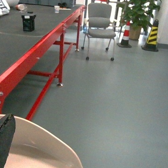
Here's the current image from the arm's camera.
In this image, point (x=33, y=36) is behind point (x=50, y=158) by roughly 1.173 m.
In this image, point (x=53, y=30) is behind point (x=8, y=87) by roughly 0.788 m.
In this image, point (x=28, y=32) is behind point (x=36, y=148) by roughly 1.238 m.
Taking depth into account, point (x=33, y=36) and point (x=36, y=148) are 1.303 m apart.
